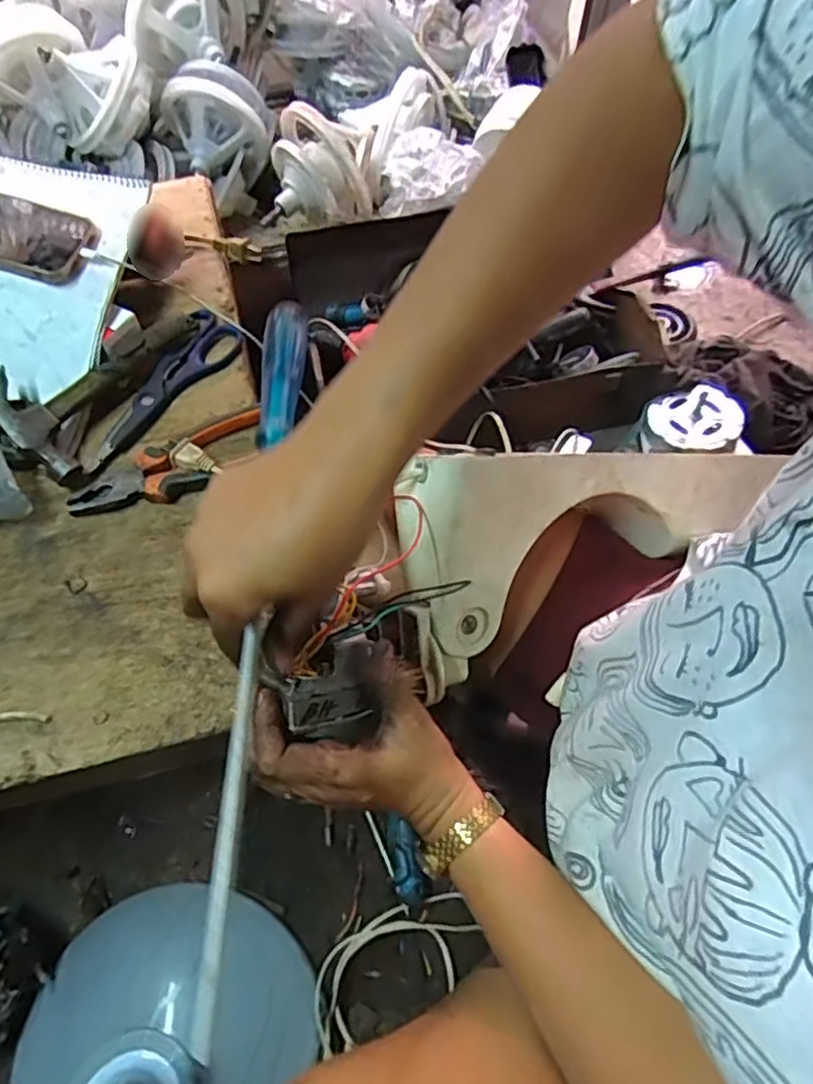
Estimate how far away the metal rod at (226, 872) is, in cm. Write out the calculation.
Opposite edges: (257, 621), (198, 1065)
Physical span ≈ 18.1 cm
Span in the image = √((257 − 198)² + (1065 − 621)²) = 448 px
Focal length ≈ 670 px
Depth = focal length × physical span / span in the image = 670 × 18.1 / 448 = 27.1 cm
